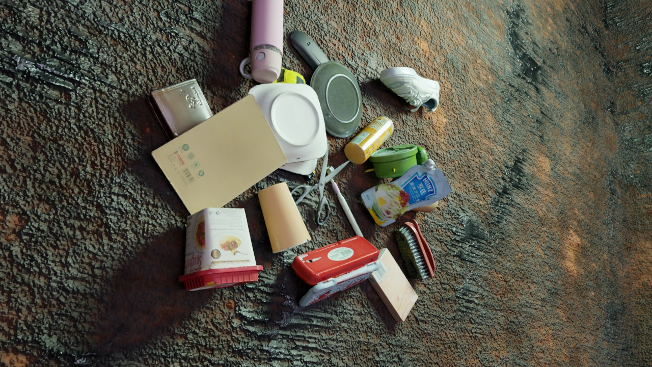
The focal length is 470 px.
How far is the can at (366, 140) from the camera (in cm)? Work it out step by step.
Opposite edges: (349, 160), (391, 119)
Physical size ≈ 14.0 cm
Size in the image = √((391 - 349)² + (160 - 119)²) = 59 px
Distance from the camera = focal length × physical size / size in the image = 470 × 14.0 / 59 = 111.5 cm
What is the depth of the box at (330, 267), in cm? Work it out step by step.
Opposite edges: (300, 278), (378, 250)
Physical size ≈ 17.4 cm
Size in the image = √((378 - 300)² + (278 - 250)²) = 83 px
Distance from the camera = focal length × physical size / size in the image = 470 × 17.4 / 83 = 98.5 cm
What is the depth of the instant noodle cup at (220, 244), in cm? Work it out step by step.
Opposite edges: (184, 267), (262, 267)
Physical size ≈ 13.0 cm
Size in the image = 262 - 184 = 78 px
Distance from the camera = focal length × physical size / size in the image = 470 × 13.0 / 78 = 78.3 cm
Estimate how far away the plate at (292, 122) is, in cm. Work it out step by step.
Opposite edges: (274, 83), (317, 159)
Physical size ≈ 17.3 cm
Size in the image = √((317 - 274)² + (159 - 83)²) = 87 px
Distance from the camera = focal length × physical size / size in the image = 470 × 17.3 / 87 = 93.5 cm
